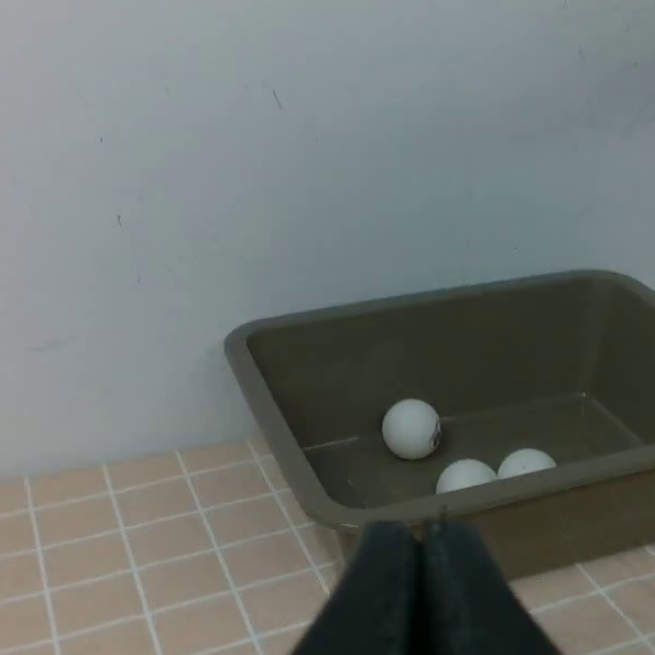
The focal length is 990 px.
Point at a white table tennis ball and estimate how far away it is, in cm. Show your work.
Location: (411, 427)
Endpoints: (411, 399), (411, 459)
Span in pixels = 459 - 399 = 60 px
Actual span ~ 4.0 cm
Depth = focal length * actual span / span in pixels = 990 * 4.0 / 60 = 66.0 cm
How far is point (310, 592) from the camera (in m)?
0.560
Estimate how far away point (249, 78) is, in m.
0.588
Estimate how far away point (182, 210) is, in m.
0.612
